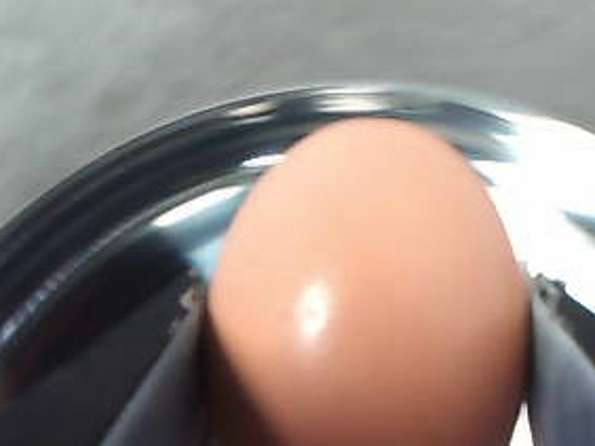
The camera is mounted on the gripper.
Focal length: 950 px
### How far away does pixel 534,368 sit from the point where this was shot? (Unit: centimetres) Roughly is fine.
12

### Find the reddish-brown egg and give the pixel.
366,318

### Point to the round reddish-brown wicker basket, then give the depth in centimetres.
not in this picture

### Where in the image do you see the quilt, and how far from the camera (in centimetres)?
not found

### Would you say pixel 374,263 sits under 14 cm away from the camera? (Y/N)
Y

